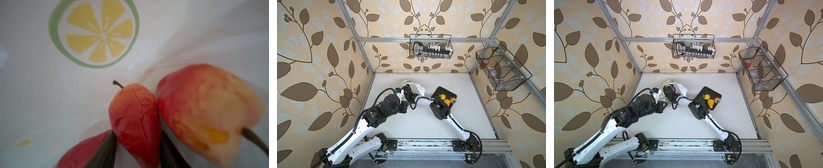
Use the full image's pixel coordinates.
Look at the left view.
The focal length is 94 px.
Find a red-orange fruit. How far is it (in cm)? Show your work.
Pixel: (135, 110)
Edge pixels: (112, 130), (160, 123)
Size in pixels = √((160 - 112)² + (130 - 123)²) = 49 px
Physical size ≈ 4.3 cm
Depth = focal length · physical size / size in pixels = 94 · 4.3 / 49 = 8.2 cm
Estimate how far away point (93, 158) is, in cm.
6.1
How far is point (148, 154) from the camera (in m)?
0.07
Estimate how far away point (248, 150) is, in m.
0.07
